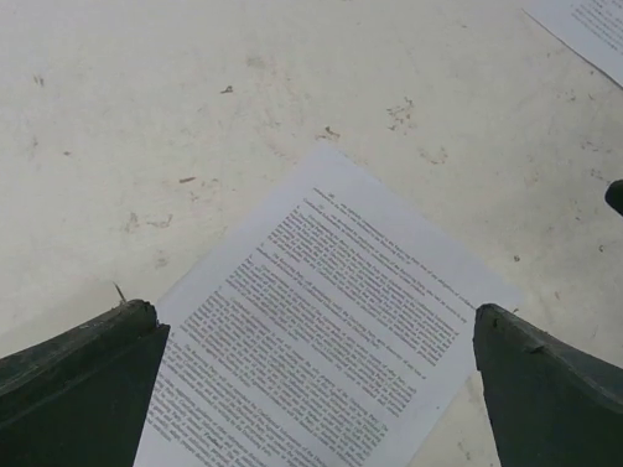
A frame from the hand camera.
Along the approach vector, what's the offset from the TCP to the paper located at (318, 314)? 13.7cm.
